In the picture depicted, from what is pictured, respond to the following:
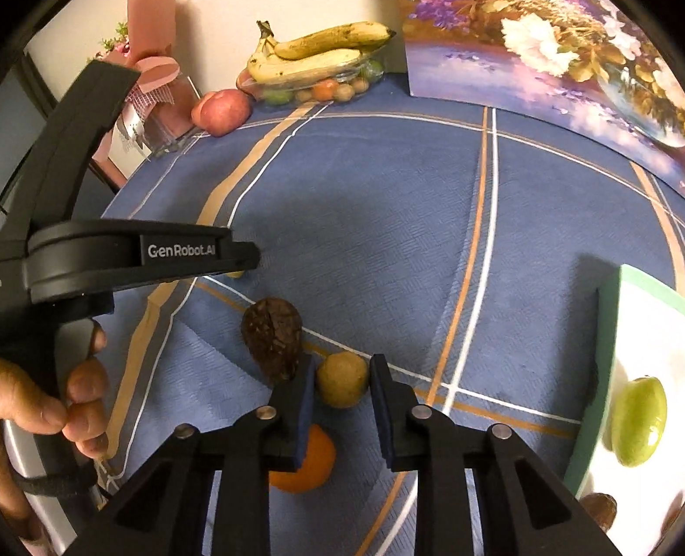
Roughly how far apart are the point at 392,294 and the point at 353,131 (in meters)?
0.179

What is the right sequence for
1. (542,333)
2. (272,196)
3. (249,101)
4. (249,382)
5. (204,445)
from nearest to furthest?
1. (204,445)
2. (542,333)
3. (249,382)
4. (272,196)
5. (249,101)

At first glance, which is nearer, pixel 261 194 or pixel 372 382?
pixel 372 382

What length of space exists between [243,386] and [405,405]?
106mm

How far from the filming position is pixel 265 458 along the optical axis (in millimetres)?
59

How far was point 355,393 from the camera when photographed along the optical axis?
0.361 feet

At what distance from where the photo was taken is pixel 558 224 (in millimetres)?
140

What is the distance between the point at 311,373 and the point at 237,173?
0.774ft

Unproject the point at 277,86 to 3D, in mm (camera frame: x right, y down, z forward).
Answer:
(-87, -262, 287)

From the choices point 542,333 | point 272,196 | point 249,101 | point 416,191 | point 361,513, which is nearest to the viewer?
point 361,513

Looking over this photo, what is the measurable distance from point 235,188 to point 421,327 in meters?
0.214

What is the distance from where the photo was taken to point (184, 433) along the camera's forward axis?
59 millimetres

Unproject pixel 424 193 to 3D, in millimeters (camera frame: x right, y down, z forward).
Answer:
(58, -61, 179)

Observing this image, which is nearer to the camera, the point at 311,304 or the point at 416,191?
the point at 311,304

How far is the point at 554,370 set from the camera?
0.346 ft

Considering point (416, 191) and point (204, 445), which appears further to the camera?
point (416, 191)

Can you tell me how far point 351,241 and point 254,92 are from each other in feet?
1.023

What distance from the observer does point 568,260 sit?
0.420ft

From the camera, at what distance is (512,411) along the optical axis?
0.104m

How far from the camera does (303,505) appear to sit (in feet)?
0.340

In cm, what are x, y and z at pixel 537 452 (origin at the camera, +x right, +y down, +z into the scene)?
(10.2, 8.8, 8.8)

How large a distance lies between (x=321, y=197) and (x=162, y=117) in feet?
1.261

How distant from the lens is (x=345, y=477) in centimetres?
10.9
